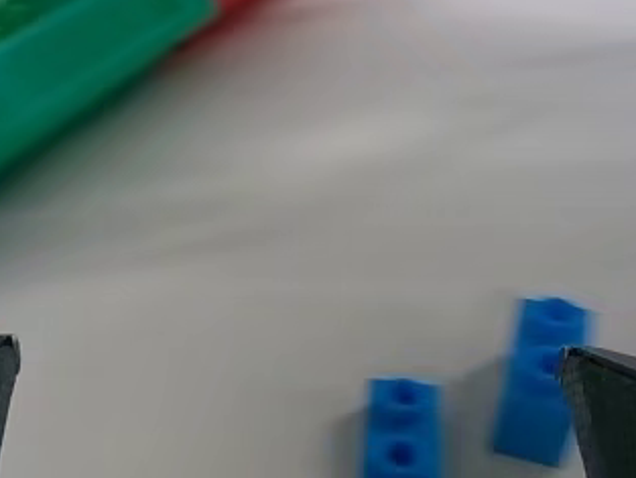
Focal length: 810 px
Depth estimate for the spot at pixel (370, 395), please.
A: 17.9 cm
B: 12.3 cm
A
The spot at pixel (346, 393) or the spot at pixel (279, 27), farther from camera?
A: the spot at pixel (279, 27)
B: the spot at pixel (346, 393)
A
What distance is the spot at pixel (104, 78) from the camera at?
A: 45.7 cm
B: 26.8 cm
B
